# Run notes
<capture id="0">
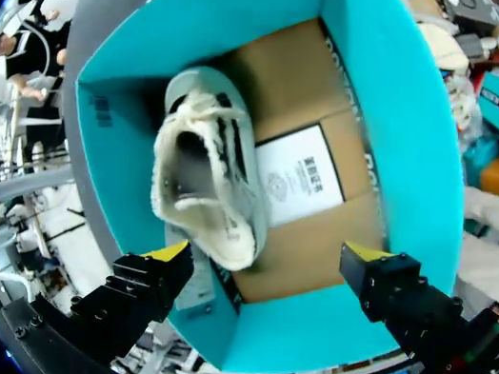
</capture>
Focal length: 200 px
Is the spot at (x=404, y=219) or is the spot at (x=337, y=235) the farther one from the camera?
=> spot at (x=337, y=235)
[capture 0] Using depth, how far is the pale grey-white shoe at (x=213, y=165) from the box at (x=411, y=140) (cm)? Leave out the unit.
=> 17.1
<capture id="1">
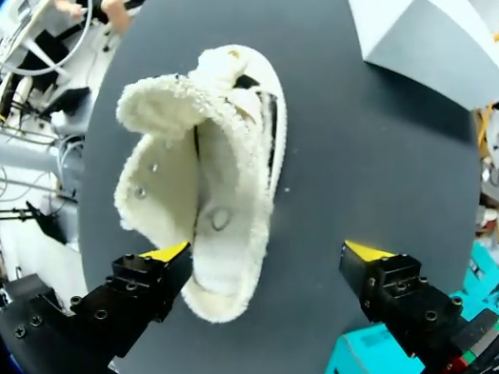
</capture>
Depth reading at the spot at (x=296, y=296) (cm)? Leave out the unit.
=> 19.7
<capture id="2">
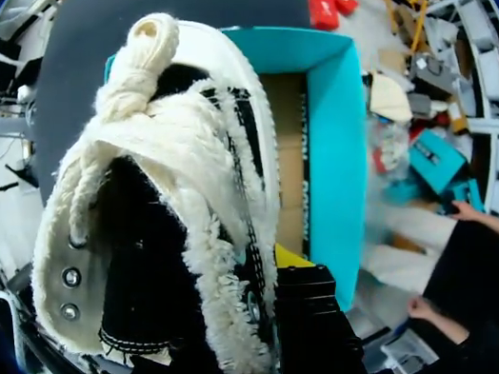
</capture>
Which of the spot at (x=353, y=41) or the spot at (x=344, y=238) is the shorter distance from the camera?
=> spot at (x=353, y=41)
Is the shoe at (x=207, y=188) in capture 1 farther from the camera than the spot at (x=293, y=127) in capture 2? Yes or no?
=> no
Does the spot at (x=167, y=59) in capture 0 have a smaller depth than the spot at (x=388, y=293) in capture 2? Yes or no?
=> yes
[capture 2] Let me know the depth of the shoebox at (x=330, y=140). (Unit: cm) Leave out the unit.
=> 26.3
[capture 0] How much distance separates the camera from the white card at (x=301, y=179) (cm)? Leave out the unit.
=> 25.6
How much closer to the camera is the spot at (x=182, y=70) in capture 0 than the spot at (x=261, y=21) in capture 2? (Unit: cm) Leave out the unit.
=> 5.0
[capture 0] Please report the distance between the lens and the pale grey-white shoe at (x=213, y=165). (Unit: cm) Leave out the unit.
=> 17.5
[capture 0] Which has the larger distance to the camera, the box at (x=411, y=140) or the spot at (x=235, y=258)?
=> spot at (x=235, y=258)
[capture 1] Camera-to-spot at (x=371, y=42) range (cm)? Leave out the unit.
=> 17.2
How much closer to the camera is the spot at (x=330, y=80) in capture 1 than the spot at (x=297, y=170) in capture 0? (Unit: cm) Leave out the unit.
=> 5.3
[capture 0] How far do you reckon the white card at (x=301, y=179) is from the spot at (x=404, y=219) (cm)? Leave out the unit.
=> 13.9
